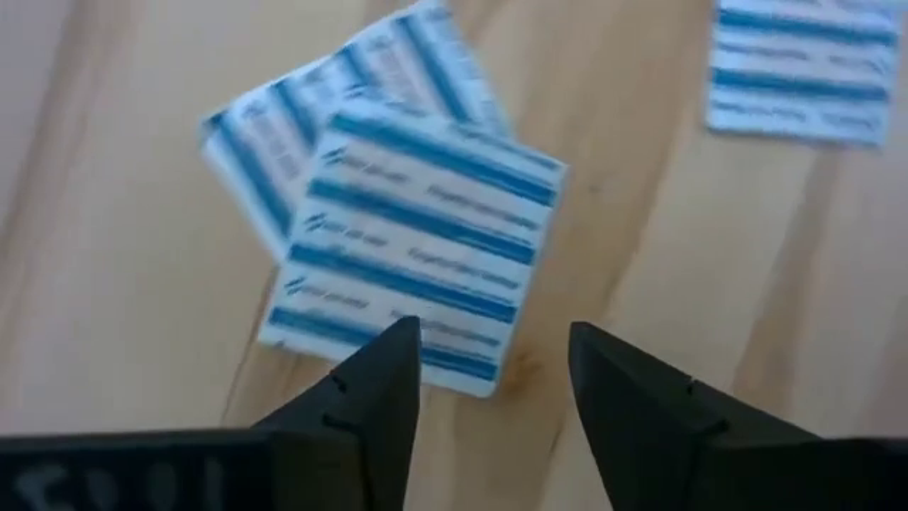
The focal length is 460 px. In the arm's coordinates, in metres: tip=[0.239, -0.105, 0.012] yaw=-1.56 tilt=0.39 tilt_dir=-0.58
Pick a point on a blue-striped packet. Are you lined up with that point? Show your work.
Blue-striped packet: pixel (430, 203)
Going straight down, the gripper lands at: (487, 331)
Gap right in the image ~ -0.016 m
Gap up in the image ~ 0.033 m
Image right, in the arm's axes = (cos(yaw), sin(yaw)) = (cos(-1.56), sin(-1.56)) = (0.011, -1.000)
Image up, in the arm's axes = (-sin(yaw), cos(yaw)) = (1.000, 0.011)
Move = gap right * image right + gap up * image up = -0.016 * (0.011, -1.000) + 0.033 * (1.000, 0.011) = (0.033, 0.016) m
New position = tip + move = (0.239, -0.105) + (0.033, 0.016) = (0.272, -0.089) m
Distance to move = sqrt(0.033**2 + 0.016**2) = 0.037 m
Lined up (within 0.02 m)? 0.037 >= 0.02, so no
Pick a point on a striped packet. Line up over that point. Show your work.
Striped packet: pixel (405, 63)
Going straight down, the gripper lands at: (487, 331)
Gap right in the image ~ -0.021 m
Gap up in the image ~ 0.067 m
Image right, in the arm's axes = (cos(yaw), sin(yaw)) = (cos(-1.56), sin(-1.56)) = (0.011, -1.000)
Image up, in the arm's axes = (-sin(yaw), cos(yaw)) = (1.000, 0.011)
Move = gap right * image right + gap up * image up = -0.021 * (0.011, -1.000) + 0.067 * (1.000, 0.011) = (0.067, 0.022) m
New position = tip + move = (0.239, -0.105) + (0.067, 0.022) = (0.306, -0.083) m
Distance to move = sqrt(0.067**2 + 0.022**2) = 0.071 m
Lined up before the move (within 0.02 m)? 0.071 >= 0.02, so no
